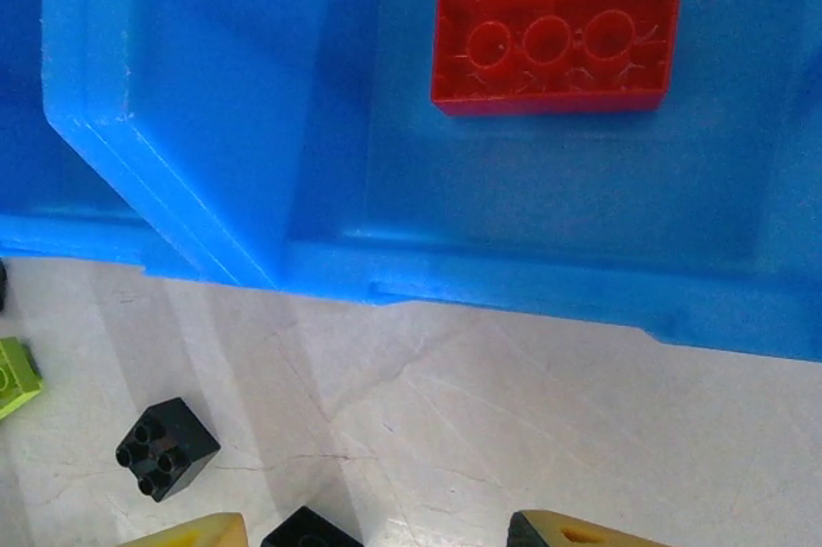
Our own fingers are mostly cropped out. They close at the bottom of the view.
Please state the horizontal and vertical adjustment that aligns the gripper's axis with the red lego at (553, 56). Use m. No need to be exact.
right 0.05 / up 0.08
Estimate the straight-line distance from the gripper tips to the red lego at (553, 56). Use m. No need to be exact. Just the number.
0.14
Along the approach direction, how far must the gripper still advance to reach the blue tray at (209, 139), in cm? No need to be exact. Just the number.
6
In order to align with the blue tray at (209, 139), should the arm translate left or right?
left
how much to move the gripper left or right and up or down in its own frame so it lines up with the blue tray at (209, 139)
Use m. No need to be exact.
left 0.04 / up 0.06
